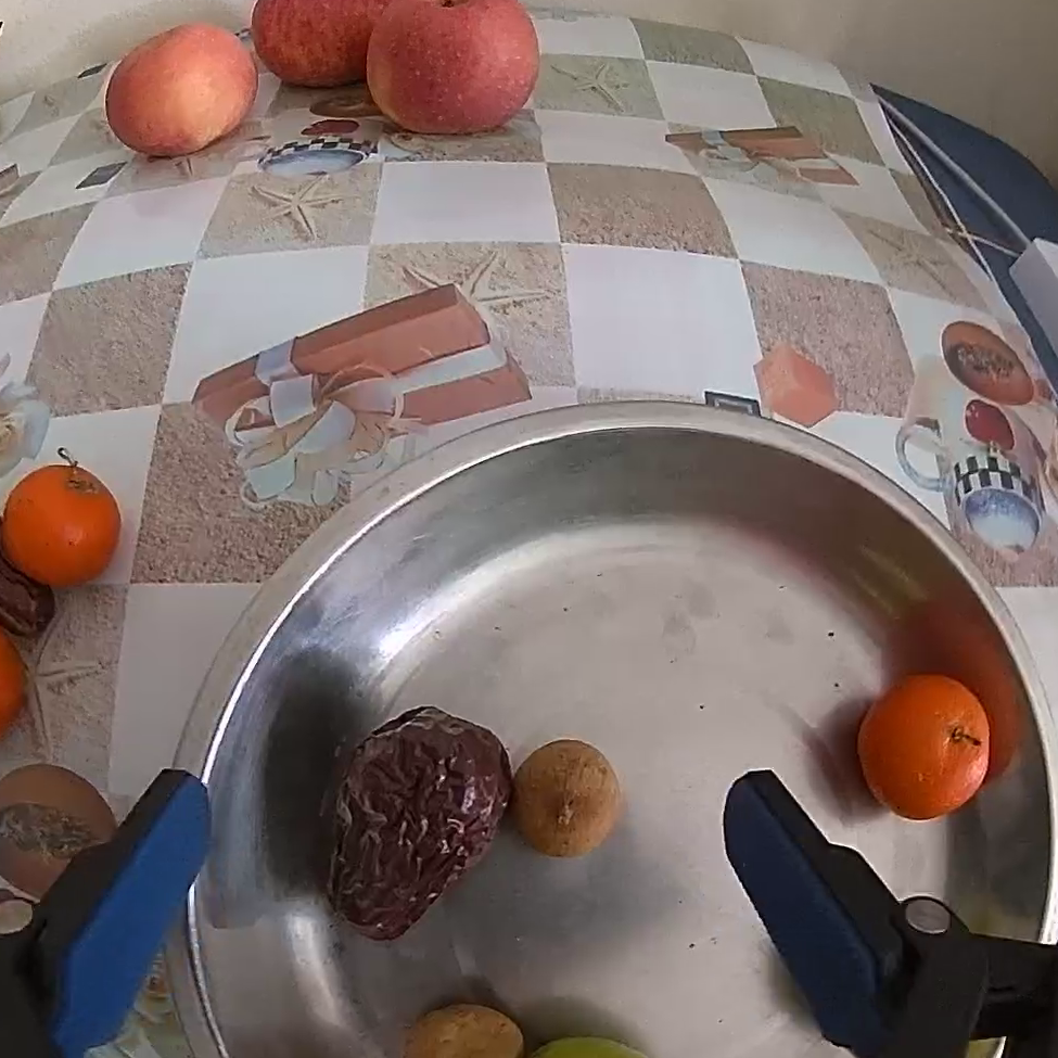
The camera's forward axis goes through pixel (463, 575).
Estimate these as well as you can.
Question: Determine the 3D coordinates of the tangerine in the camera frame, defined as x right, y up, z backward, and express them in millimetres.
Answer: (111, -37, -129)

